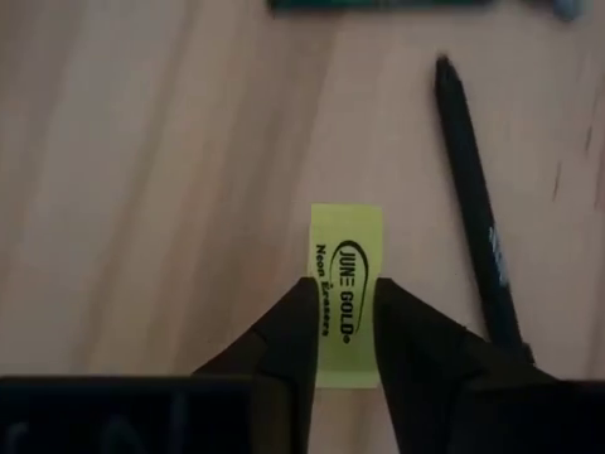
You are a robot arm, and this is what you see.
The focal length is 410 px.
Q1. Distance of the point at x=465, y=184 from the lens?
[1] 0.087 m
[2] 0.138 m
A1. 2

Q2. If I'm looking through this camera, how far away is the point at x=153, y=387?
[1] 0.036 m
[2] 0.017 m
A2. 1

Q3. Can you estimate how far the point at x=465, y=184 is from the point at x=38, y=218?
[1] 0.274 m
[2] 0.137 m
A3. 2

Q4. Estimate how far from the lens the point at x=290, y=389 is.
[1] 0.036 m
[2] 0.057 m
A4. 2

